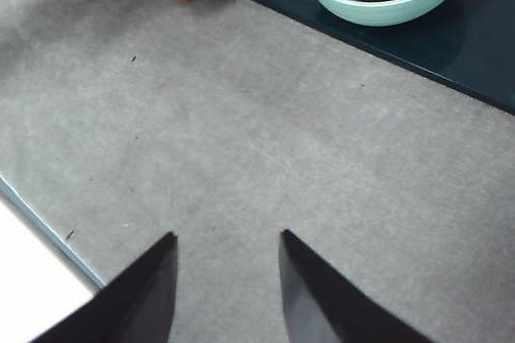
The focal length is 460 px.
Of the two sideways gaps around the black rectangular tray at <480, 44>, is the gap to the left border the smaller one?
No.
Is a right pan the correct fix for the black rectangular tray at <480, 44> being off-centre?
Yes.
